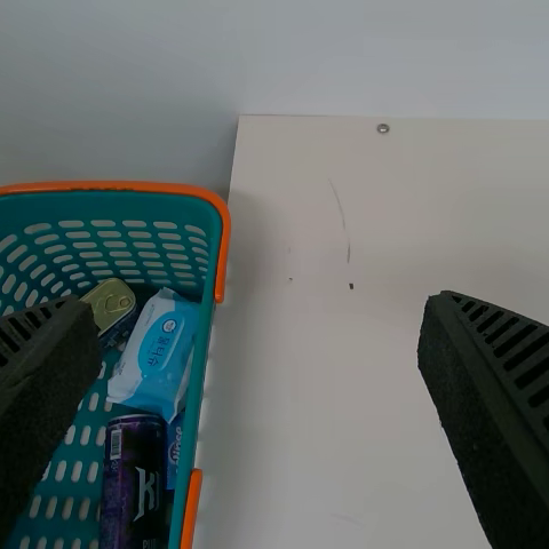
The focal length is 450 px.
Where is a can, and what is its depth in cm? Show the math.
Location: (134, 480)
Endpoints: (102, 480), (165, 480)
Size in the image = 165 - 102 = 63 px
Physical size: about 5.9 cm
Distance = focal length * physical size / size in the image = 450 * 5.9 / 63 = 42.1 cm
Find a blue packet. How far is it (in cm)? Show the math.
Location: (158, 348)
Endpoints: (139, 406), (178, 294)
Size in the image = sqrt((178 - 139)^2 + (406 - 294)^2) = 119 px
Physical size: about 13.7 cm
Distance = focal length * physical size / size in the image = 450 * 13.7 / 119 = 51.8 cm
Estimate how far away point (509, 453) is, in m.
0.07
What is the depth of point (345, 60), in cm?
46.8
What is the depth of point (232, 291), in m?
0.43
